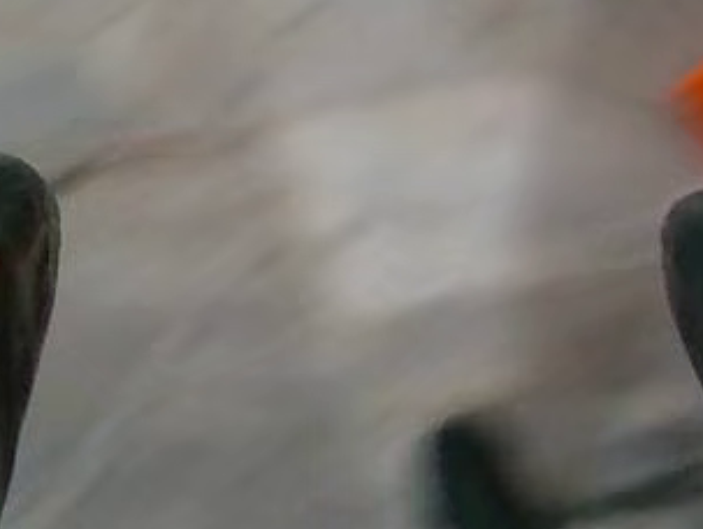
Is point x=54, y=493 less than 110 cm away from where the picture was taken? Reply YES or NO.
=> YES
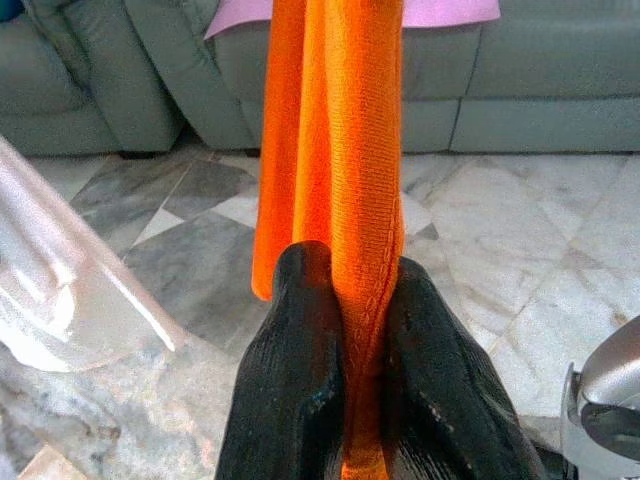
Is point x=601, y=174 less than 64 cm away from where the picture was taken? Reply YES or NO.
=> NO
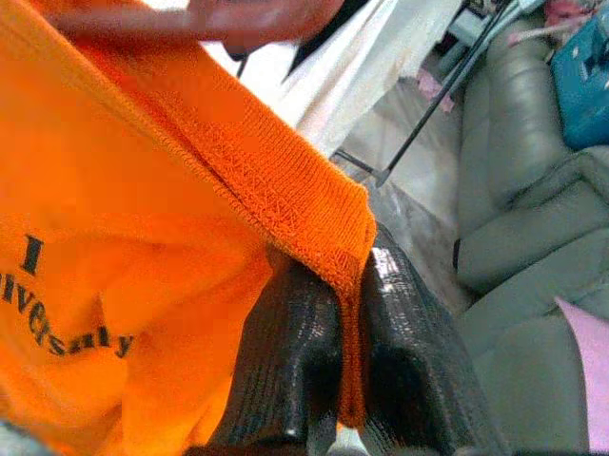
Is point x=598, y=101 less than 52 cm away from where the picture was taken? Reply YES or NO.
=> NO
